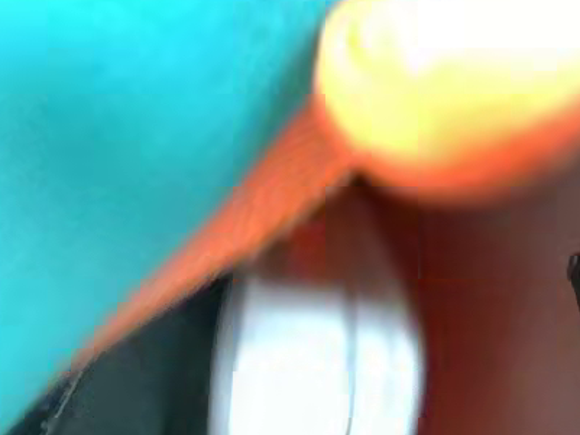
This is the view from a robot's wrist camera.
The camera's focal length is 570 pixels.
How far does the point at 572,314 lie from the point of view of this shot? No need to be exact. 94 mm.
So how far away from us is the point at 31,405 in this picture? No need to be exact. 61 mm.
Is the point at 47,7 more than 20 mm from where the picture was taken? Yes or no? Yes.
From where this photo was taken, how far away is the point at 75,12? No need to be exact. 57 mm.
